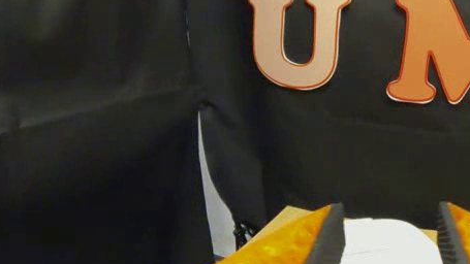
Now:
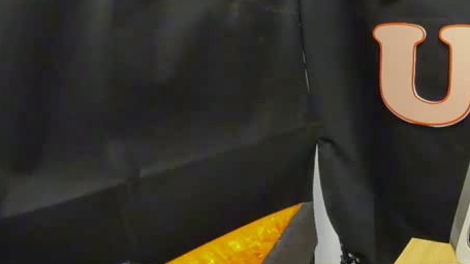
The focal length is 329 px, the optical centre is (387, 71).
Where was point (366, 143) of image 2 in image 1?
[247, 109]
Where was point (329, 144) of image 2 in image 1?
[210, 108]
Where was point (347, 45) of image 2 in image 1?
[230, 10]
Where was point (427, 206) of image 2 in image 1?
[304, 175]
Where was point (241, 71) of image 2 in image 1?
[121, 35]
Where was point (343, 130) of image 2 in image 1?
[224, 94]
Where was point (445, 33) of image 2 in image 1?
out of view
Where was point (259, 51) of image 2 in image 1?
[141, 16]
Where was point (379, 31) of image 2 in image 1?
out of view
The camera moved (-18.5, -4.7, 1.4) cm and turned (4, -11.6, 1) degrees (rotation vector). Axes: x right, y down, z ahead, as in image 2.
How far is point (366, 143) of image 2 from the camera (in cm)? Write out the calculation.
Match in image 1: (247, 109)
Lens distortion: too large to triangulate
Depth ~ 102.0 cm
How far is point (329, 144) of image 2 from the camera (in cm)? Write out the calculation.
Match in image 1: (210, 108)
Lens distortion: too large to triangulate
Depth ~ 102.1 cm
